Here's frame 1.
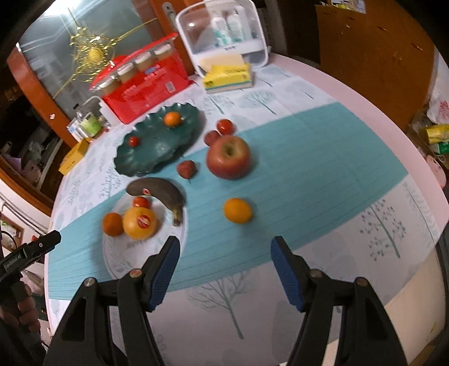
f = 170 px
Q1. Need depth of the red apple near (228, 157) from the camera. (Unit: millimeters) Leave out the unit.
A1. 224

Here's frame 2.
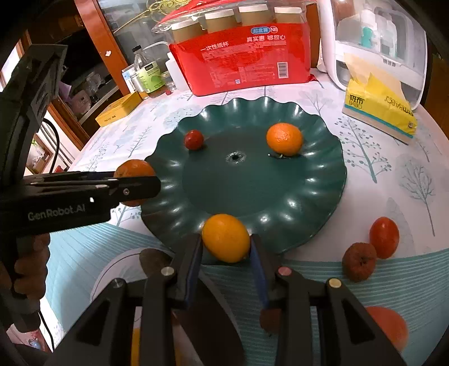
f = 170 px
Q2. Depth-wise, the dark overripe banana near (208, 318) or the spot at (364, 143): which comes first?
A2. dark overripe banana near (208, 318)

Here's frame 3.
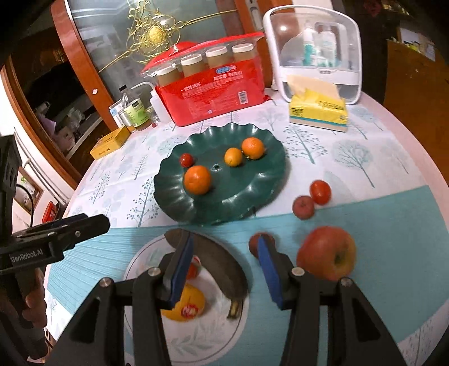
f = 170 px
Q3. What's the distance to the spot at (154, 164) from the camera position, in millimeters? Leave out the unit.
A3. 394

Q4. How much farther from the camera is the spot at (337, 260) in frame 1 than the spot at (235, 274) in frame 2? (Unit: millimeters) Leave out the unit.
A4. 28

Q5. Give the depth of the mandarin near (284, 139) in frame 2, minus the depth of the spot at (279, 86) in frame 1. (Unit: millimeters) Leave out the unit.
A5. -214

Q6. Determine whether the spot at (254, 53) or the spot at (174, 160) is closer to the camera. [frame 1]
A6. spot at (174, 160)

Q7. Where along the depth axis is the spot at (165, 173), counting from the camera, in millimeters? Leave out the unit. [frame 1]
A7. 315

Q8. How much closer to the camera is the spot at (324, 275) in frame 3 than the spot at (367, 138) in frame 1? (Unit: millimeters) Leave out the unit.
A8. 106

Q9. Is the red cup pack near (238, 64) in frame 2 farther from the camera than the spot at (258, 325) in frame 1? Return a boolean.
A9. True

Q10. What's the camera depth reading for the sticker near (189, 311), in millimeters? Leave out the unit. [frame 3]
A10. 145

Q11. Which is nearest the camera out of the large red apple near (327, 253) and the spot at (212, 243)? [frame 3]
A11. large red apple near (327, 253)

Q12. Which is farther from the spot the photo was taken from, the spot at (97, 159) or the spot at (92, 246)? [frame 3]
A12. spot at (97, 159)

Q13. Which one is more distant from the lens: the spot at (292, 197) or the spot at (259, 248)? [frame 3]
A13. spot at (292, 197)

